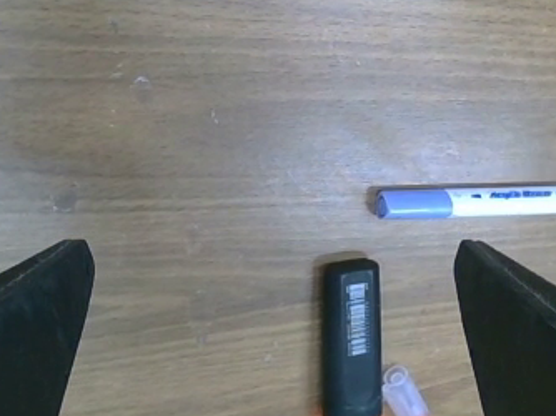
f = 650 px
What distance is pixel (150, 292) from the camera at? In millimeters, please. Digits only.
258

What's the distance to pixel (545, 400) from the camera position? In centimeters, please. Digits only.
9.8

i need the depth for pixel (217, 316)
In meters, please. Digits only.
0.270

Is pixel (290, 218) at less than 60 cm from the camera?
Yes

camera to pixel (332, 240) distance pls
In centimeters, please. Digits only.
27.3

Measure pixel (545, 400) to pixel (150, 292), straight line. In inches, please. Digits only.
7.2

